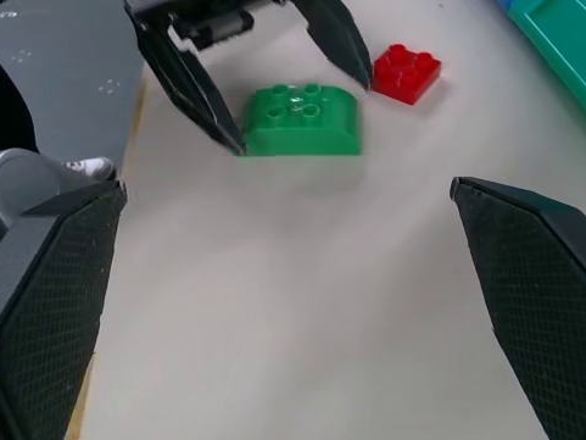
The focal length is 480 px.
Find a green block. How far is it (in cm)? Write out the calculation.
Position in the image: (312, 120)
Edges: (244, 120), (358, 118)
Apparent span = √((358 − 244)² + (120 − 118)²) = 114 px
Physical span ≈ 5.7 cm
Distance from the camera = focal length × physical span ÷ apparent span = 480 × 5.7 ÷ 114 = 24.0 cm
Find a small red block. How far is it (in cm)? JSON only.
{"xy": [403, 73], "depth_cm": 25.1}
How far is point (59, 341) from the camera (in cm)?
7.0
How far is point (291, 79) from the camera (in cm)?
27.7
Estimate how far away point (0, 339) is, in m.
0.056
